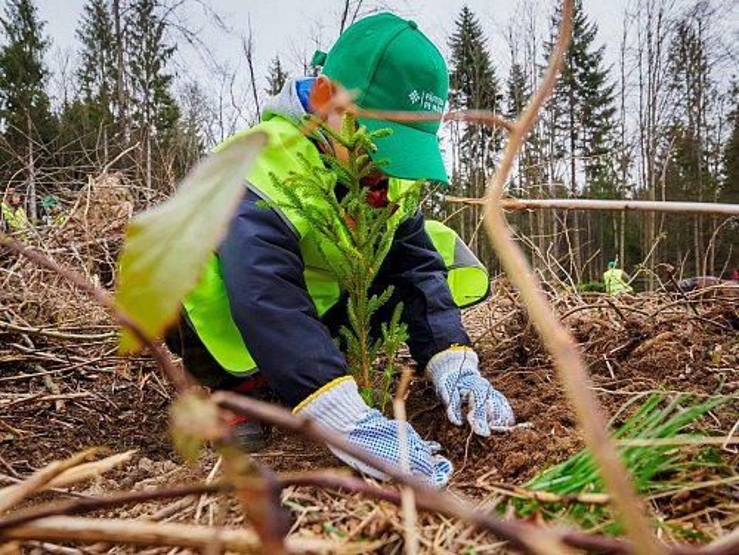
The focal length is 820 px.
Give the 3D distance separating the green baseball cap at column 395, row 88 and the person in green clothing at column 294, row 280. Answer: 32.9 cm.
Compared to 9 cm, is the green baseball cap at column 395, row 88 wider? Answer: Yes.
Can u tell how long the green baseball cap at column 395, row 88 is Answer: 26.5 cm.
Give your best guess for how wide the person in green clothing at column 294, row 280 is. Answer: 41.6 cm.
